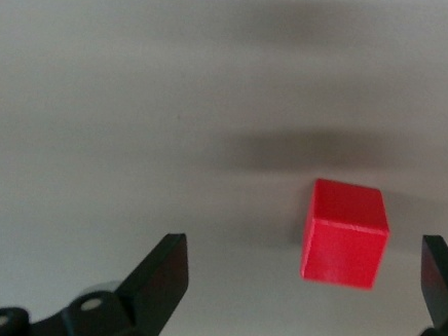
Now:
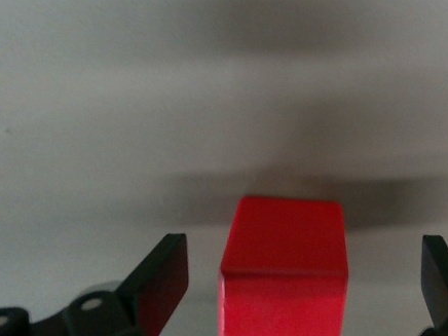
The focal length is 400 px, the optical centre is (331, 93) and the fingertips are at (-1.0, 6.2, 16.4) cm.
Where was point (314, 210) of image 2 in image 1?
[363, 189]
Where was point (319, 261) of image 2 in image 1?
[368, 222]
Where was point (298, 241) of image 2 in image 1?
[355, 207]
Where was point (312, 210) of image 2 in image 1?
[362, 188]
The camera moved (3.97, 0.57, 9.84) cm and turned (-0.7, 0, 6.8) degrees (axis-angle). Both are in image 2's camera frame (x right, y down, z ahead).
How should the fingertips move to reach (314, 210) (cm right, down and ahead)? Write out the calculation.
Same point in image 1: (363, 189)
Lens distortion: small
With the camera's turn undone = (363, 189) rotated by (0.7, 0, -6.8) degrees = (374, 179)
Parallax in x = 374 - 314 = 60 px
Pixels from centre = 374 - 331 = 43 px
Depth = (focal length × move right - pixels from centre × move ahead) / parallax = (400 × 3.97 - 43 × 9.84) / 60 = (1588 - 423.12) / 60 = 1164.88 / 60 = 19.4 cm
Right of the camera = (x - centre x) × depth / focal length = (314 - 331) × 19.4 / 400 = -0.8 cm
Down from the camera = (y - centre y) × depth / focal length = (210 - 93) × 19.4 / 400 = 5.7 cm
Offset = (right, down, depth) - fingertips = (-0.8, 5.7, 19.4) - (-1.0, 6.2, 16.4) = (0.2, -0.5, 3.0) cm
Would the fingertips close on that exact spot? no
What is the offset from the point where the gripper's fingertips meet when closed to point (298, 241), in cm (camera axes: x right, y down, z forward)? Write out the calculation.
Same point in image 1: (355, 207)
Lens distortion: small
With the camera's turn undone = (355, 207) rotated by (0.7, 0, -6.8) degrees = (368, 198)
Parallax in x = 368 - 298 = 70 px
Pixels from centre = 368 - 331 = 37 px
Depth = (focal length × move right - pixels from centre × move ahead) / parallax = (400 × 3.97 - 37 × 9.84) / 70 = (1588 - 364.08) / 70 = 1223.92 / 70 = 17.5 cm
Right of the camera = (x - centre x) × depth / focal length = (298 - 331) × 17.5 / 400 = -1.4 cm
Down from the camera = (y - centre y) × depth / focal length = (241 - 93) × 17.5 / 400 = 6.5 cm
Offset = (right, down, depth) - fingertips = (-1.4, 6.5, 17.5) - (-1.0, 6.2, 16.4) = (-0.4, 0.3, 1.1) cm
Would the fingertips close on that exact spot? maybe
